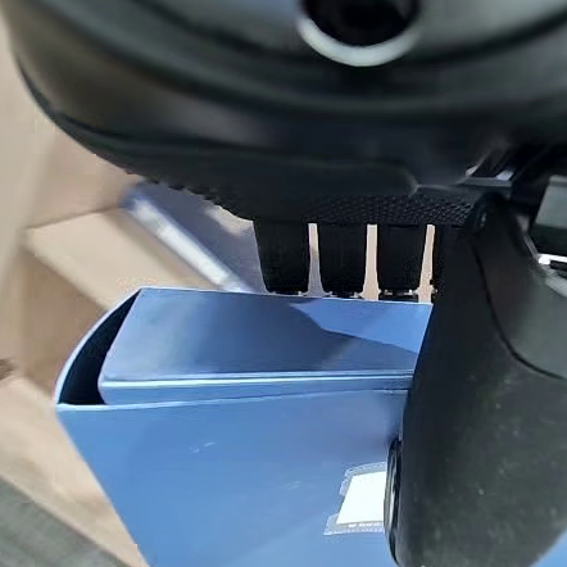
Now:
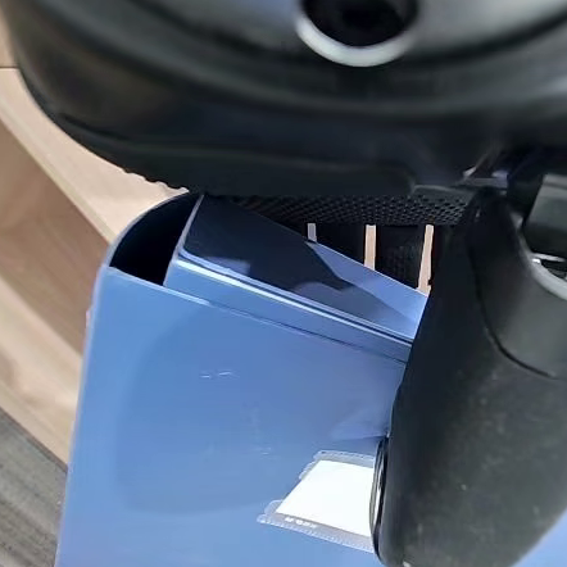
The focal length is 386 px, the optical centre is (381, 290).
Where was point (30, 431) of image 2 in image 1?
[102, 544]
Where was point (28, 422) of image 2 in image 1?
[99, 536]
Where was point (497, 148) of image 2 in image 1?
on the gripper
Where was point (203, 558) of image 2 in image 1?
out of view
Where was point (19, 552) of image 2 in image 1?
out of view
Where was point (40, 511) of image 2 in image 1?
out of view
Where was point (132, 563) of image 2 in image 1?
out of view
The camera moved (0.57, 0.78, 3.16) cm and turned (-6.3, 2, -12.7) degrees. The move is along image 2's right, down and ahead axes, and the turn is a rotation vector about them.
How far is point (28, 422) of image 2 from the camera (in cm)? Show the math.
Match in image 1: (99, 536)
Lens distortion: small
Corrected for the turn = (99, 536) rotated by (6.3, -2, 12.7) degrees = (52, 420)
Shift in x = 52 - 28 = 24 px
Pixels from centre = 52 - 381 = -329 px
Depth = (focal length * move right - pixels from centre * move ahead) / shift = (386 * 0.57 - (-329) * 3.16) / 24 = (220.02 - (-1039.64)) / 24 = 1259.66 / 24 = 52.5 cm
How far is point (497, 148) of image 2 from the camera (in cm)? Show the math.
Match in image 1: it moves with the camera, so can't triangulate
Estimated depth ≈ 5.4 cm
